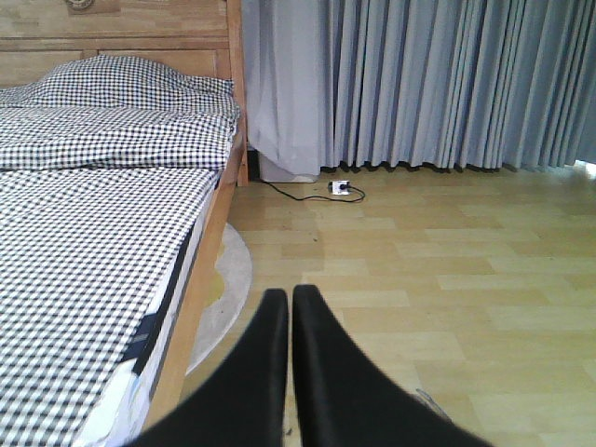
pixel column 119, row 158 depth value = 1486 millimetres
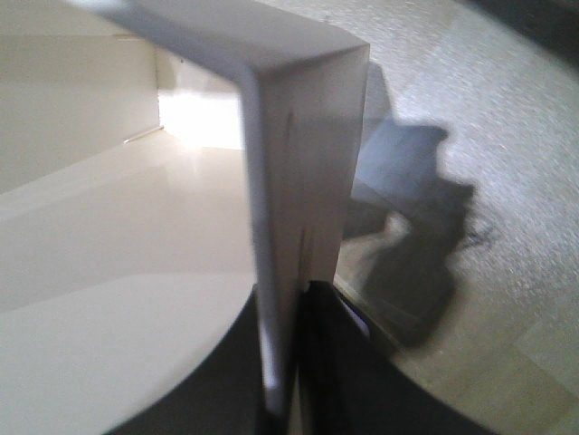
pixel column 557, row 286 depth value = 635 millimetres
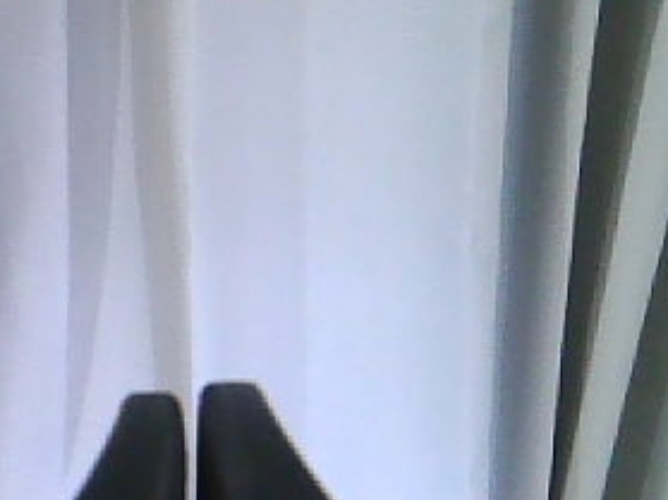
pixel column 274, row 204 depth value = 846 millimetres
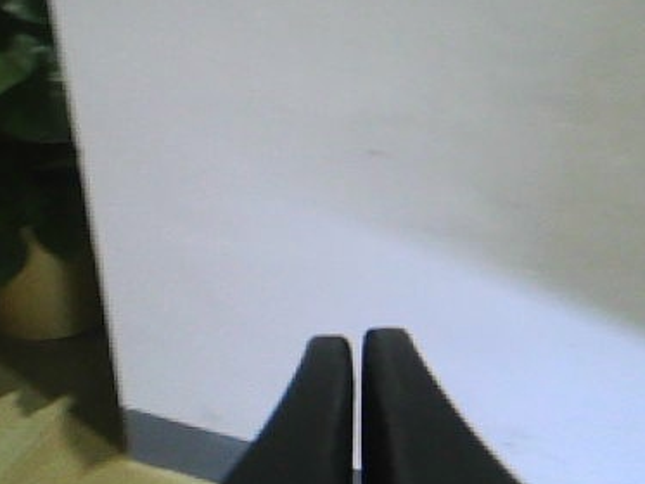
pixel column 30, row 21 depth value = 1300 millimetres
